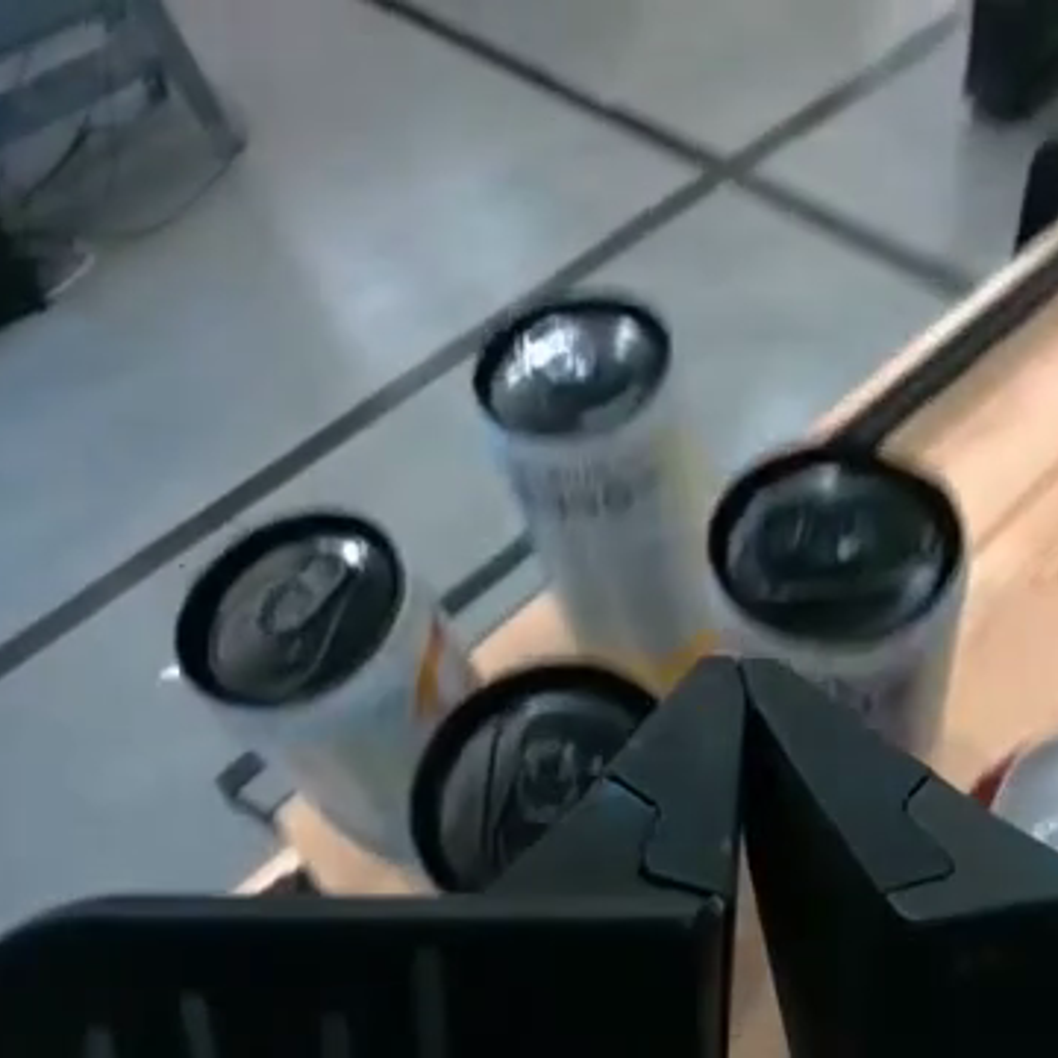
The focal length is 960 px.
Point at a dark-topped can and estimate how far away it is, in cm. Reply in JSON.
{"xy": [574, 395], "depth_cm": 24.0}
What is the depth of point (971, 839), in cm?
6.4
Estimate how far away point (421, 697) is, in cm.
22.2
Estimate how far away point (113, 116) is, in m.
3.011
